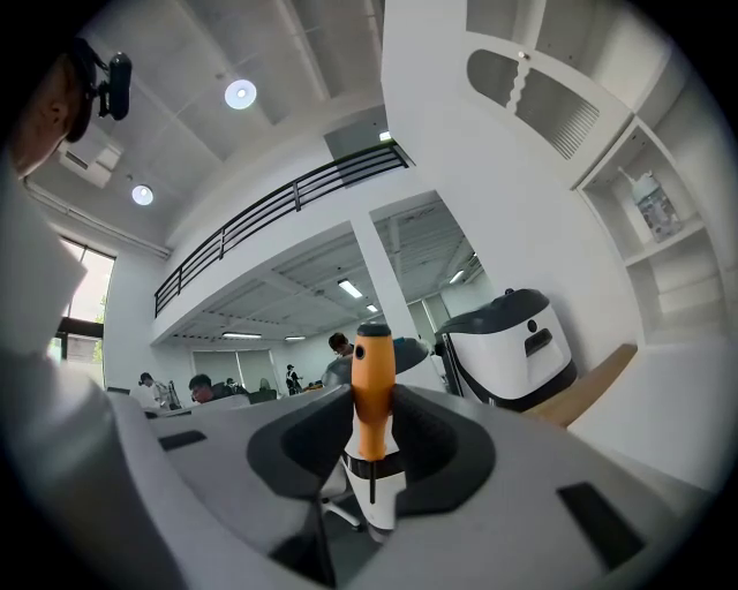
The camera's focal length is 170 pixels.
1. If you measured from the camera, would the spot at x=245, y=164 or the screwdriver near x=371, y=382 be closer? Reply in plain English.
Looks like the screwdriver near x=371, y=382.
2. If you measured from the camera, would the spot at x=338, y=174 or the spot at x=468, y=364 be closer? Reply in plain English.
Looks like the spot at x=468, y=364.
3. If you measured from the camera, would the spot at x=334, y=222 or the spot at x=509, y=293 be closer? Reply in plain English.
Looks like the spot at x=509, y=293.
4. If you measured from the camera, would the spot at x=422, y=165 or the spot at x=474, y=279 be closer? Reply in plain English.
Looks like the spot at x=422, y=165.
